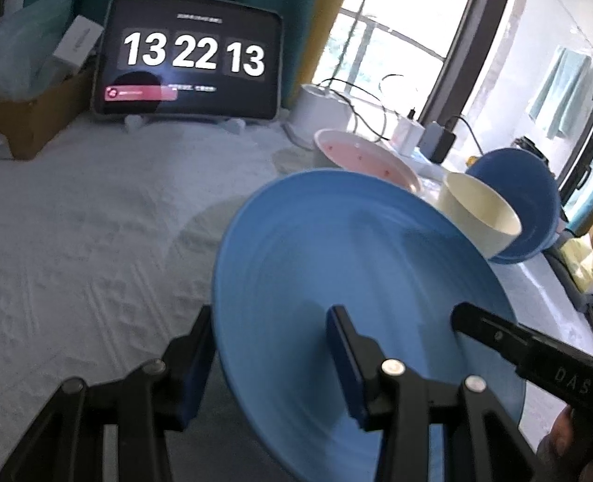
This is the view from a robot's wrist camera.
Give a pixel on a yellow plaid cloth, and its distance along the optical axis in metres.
no yellow plaid cloth visible
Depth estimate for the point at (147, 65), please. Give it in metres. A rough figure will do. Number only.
0.26
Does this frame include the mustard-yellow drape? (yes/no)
yes
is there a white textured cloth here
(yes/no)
yes
